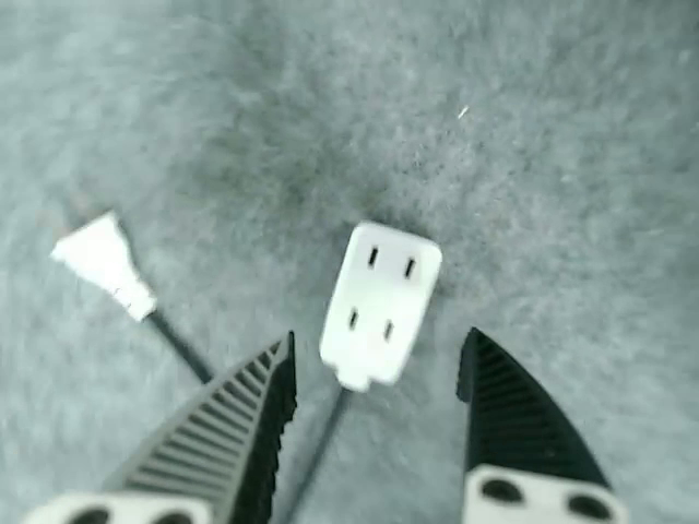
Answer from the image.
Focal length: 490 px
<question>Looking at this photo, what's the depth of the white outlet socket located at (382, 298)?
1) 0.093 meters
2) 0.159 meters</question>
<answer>2</answer>
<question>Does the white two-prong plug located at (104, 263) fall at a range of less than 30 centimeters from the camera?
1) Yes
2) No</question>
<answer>1</answer>
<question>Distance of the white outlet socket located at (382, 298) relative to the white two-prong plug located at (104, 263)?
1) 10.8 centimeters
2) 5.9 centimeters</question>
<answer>1</answer>
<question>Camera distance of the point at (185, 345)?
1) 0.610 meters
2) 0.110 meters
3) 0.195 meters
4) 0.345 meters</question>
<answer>3</answer>
